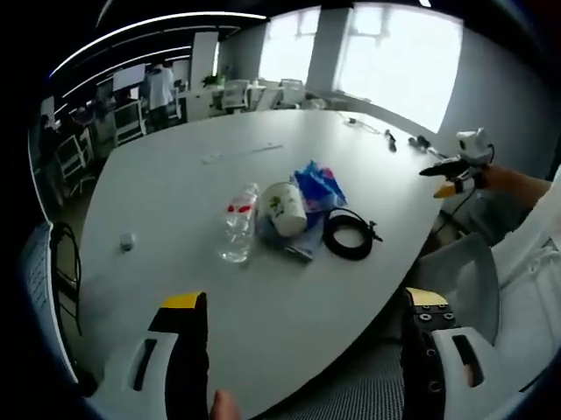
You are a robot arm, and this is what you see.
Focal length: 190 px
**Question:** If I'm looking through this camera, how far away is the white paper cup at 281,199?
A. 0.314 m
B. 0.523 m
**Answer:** A.

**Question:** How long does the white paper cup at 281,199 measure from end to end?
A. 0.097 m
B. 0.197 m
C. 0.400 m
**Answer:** A.

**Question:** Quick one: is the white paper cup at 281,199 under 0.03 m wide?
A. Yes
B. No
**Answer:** B.

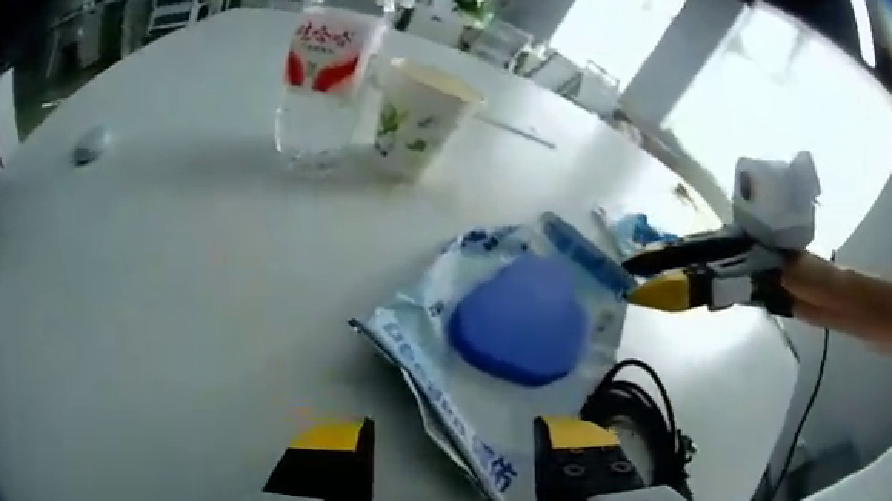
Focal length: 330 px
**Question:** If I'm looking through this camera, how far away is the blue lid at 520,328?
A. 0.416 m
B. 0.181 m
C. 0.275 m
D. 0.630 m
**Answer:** B.

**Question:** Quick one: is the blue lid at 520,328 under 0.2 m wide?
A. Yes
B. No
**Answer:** A.

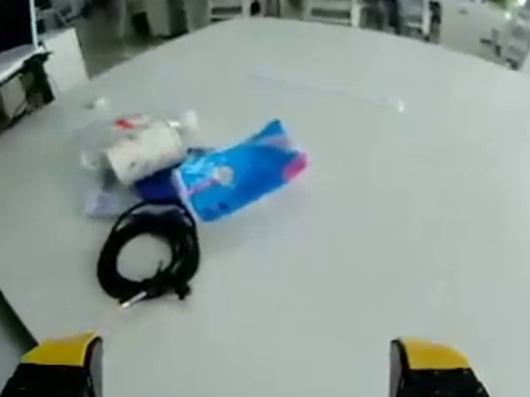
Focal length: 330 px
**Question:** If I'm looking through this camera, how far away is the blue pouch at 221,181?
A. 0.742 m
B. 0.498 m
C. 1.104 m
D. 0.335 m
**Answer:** D.

